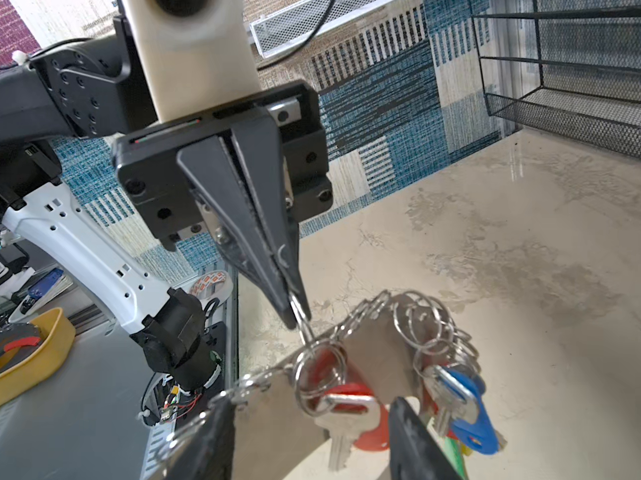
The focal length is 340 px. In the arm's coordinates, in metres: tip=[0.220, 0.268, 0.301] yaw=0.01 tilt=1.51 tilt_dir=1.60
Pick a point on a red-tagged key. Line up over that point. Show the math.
Red-tagged key: pixel (349, 418)
Where the gripper would land: below the picture
Gap right in the picture ≈ 0.006 m
Gap up in the picture ≈ 0.011 m
Picture right, in the arm's axes = (cos(yaw), sin(yaw)) = (cos(0.01), sin(0.01)) = (1.000, 0.010)
Picture up, in the arm's axes = (-sin(yaw), cos(yaw)) = (-0.010, 1.000)
Move = gap right * picture right + gap up * picture up = 0.006 * (1.000, 0.010) + 0.011 * (-0.010, 1.000) = (0.006, 0.011) m
Target = tip + move = (0.220, 0.268) + (0.006, 0.011) = (0.226, 0.279) m
Distance to move = sqrt(0.006^2 + 0.011^2) = 0.013 m
Lined up before moving (within 0.02 m)? 0.013 < 0.02, so yes
